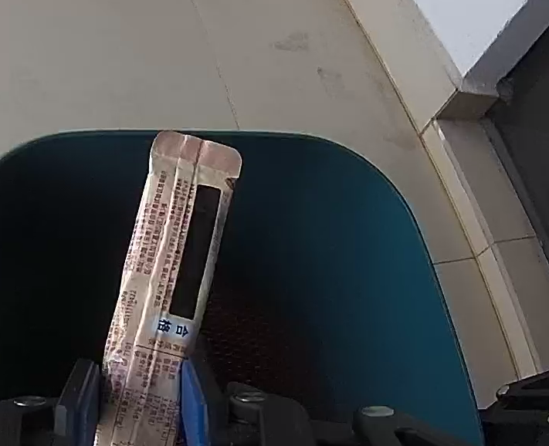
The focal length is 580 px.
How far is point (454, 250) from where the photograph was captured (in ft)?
2.299

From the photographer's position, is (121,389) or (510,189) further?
(510,189)

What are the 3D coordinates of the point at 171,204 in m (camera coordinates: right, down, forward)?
(-0.025, -0.005, 0.138)

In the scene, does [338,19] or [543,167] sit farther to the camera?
[338,19]

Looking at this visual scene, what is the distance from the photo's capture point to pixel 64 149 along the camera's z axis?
0.803ft

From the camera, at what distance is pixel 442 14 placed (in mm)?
737

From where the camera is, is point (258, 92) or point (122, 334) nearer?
point (122, 334)

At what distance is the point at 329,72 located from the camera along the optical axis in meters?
0.779

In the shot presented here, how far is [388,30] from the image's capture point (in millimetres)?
815

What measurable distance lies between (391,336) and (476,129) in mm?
559

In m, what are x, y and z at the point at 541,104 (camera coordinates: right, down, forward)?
(0.358, -0.152, 0.695)

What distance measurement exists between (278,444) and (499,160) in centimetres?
76.0

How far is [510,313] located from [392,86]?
36.0 centimetres

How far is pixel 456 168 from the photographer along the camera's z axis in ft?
2.397

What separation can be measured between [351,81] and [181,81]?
0.251m

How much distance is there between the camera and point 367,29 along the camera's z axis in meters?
0.858

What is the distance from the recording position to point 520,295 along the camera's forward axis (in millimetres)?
663

